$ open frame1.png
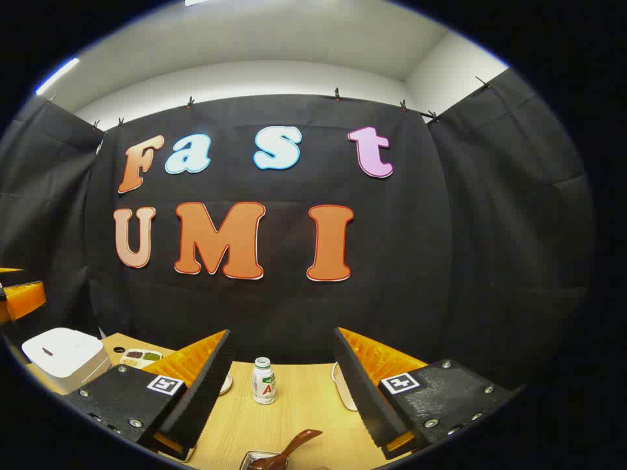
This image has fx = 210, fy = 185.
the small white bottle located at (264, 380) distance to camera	37 centimetres
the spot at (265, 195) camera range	73 centimetres
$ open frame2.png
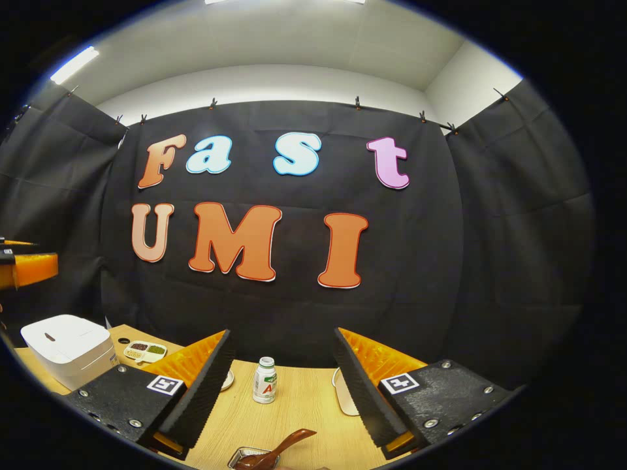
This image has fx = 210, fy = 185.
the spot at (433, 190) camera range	82 centimetres
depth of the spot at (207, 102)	80 centimetres
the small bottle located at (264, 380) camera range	37 centimetres
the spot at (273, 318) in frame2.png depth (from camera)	71 centimetres
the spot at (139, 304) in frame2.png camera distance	68 centimetres
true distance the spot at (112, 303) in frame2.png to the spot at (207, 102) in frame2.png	129 centimetres
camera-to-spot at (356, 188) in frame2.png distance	79 centimetres
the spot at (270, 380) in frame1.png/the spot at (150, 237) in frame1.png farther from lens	The spot at (150, 237) in frame1.png
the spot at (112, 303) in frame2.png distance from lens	60 centimetres
